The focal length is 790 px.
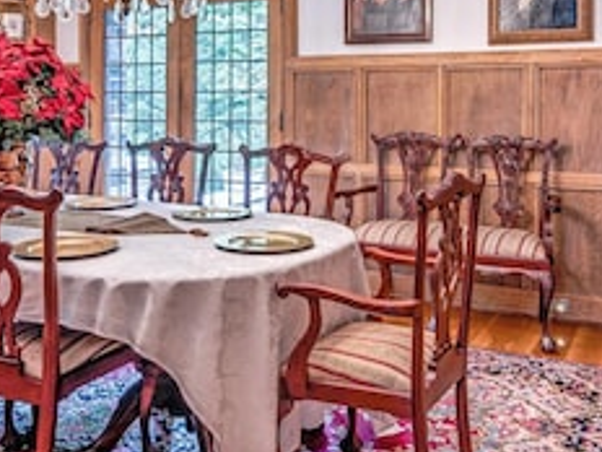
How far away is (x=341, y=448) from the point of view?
2.94 m

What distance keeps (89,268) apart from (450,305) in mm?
1119

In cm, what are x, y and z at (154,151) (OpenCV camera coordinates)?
(-78, -41, 421)

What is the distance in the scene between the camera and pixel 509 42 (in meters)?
4.52

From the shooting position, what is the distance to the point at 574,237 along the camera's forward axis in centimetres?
449

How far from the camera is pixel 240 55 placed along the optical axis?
546cm

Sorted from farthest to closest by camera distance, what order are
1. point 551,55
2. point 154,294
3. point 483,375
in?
point 551,55, point 483,375, point 154,294

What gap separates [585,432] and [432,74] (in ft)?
7.78

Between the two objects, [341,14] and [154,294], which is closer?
[154,294]

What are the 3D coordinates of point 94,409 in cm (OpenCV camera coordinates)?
(-81, 70, 326)

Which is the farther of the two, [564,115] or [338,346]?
[564,115]

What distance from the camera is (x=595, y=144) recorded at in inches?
173

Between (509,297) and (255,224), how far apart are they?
2.18 meters

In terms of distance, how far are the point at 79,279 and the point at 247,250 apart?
20.7 inches

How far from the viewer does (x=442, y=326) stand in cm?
241

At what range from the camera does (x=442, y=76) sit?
4.72 meters

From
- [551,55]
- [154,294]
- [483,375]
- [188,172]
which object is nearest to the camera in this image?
[154,294]

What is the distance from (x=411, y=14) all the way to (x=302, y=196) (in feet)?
5.22

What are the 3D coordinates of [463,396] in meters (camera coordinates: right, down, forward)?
(0.50, 0.51, 2.57)

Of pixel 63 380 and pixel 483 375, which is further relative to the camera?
pixel 483 375

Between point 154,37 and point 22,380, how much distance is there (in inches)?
155

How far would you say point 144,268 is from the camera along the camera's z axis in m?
2.37

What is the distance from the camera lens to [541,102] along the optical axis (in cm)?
448
